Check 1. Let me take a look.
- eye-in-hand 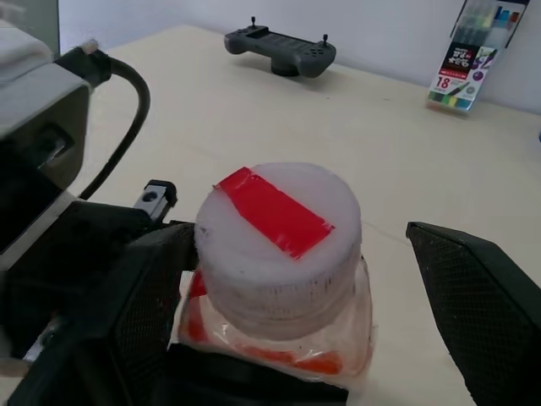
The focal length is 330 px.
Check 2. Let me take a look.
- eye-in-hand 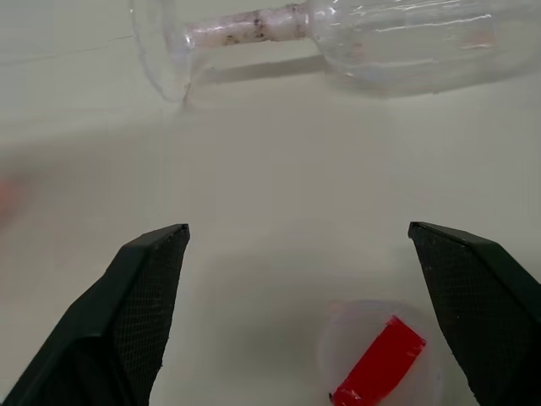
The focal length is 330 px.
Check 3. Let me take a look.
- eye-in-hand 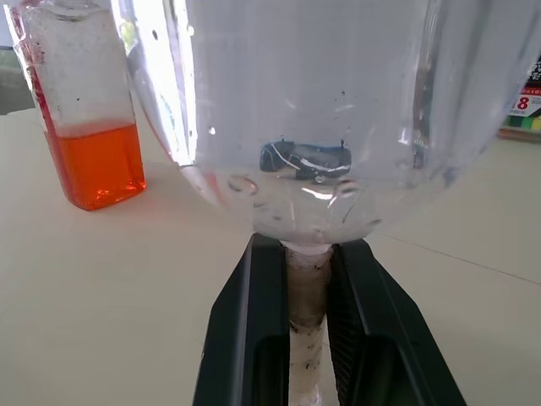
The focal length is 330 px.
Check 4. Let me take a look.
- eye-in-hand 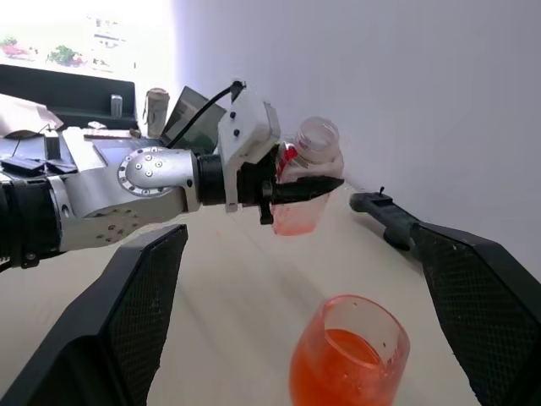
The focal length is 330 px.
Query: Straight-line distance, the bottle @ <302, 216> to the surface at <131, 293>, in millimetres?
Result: approx. 285mm
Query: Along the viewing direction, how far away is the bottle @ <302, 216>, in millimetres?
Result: approx. 344mm
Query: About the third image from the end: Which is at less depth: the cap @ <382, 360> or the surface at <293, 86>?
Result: the cap @ <382, 360>
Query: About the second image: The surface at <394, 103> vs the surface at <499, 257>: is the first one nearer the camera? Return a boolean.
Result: false
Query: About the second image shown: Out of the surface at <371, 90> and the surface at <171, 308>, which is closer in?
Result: the surface at <171, 308>
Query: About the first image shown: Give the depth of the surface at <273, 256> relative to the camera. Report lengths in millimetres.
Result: approx. 81mm
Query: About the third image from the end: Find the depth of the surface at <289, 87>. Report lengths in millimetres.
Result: approx. 189mm
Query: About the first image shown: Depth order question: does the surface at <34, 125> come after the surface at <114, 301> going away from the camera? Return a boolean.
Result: true
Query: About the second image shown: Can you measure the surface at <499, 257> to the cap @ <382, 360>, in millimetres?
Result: approx. 43mm
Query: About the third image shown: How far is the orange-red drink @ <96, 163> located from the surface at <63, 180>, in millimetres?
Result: approx. 28mm
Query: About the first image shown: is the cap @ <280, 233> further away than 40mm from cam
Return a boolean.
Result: true
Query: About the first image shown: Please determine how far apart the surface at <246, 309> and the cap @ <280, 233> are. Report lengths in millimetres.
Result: approx. 21mm
